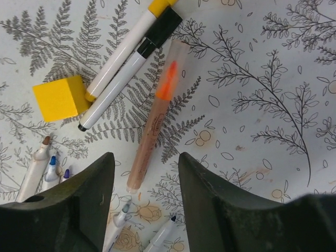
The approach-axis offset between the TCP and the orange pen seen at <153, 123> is 2.6 centimeters.
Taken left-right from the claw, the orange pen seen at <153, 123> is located 0.6 centimeters right.
